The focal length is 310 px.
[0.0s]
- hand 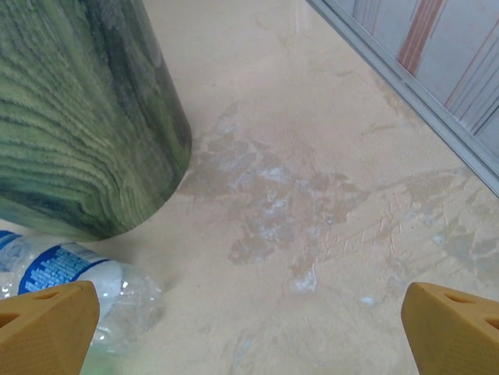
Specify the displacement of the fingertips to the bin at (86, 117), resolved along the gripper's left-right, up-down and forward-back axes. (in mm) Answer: That's 92 millimetres left, 29 millimetres up and 101 millimetres forward.
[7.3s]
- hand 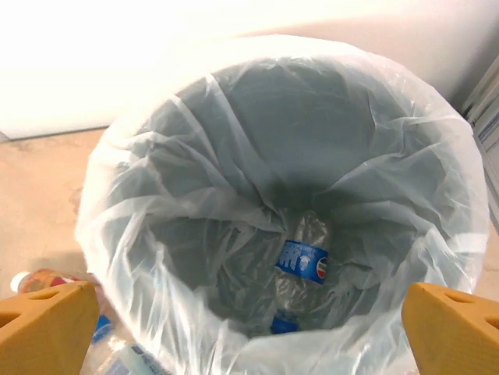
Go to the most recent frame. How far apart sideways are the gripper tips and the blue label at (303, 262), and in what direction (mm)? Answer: For the blue label at (303, 262): 65 millimetres right.
